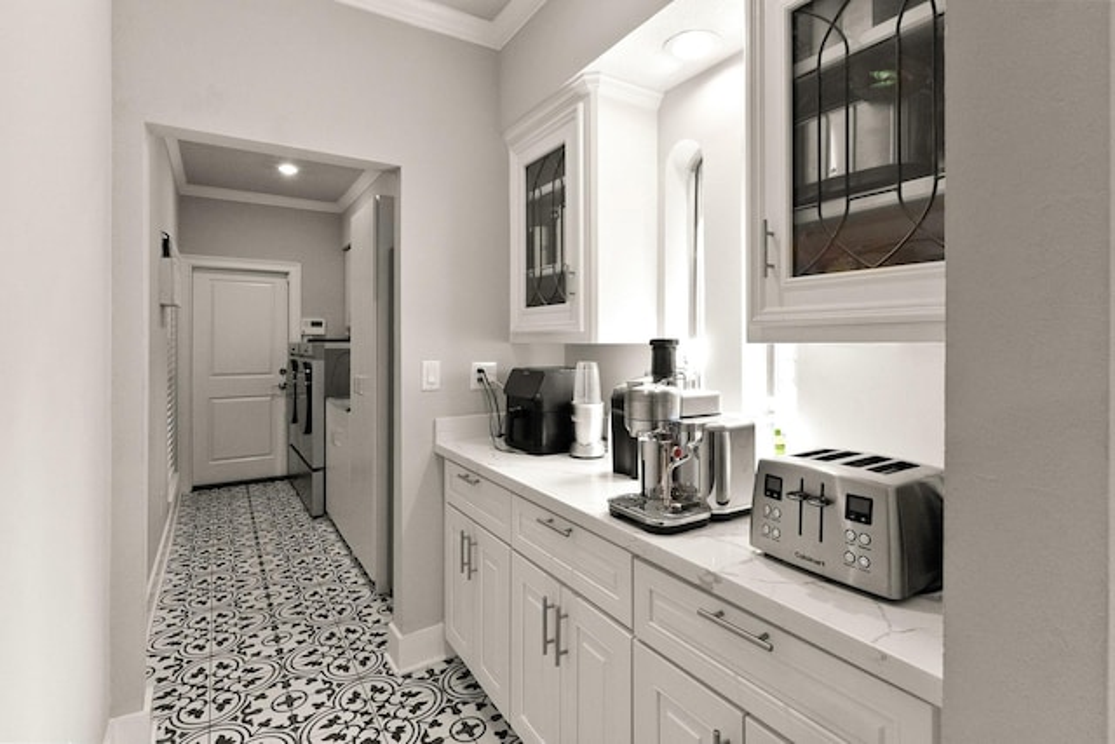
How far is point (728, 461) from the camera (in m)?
1.375
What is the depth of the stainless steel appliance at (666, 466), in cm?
139.0
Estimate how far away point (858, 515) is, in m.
1.014
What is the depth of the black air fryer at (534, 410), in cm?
218.2
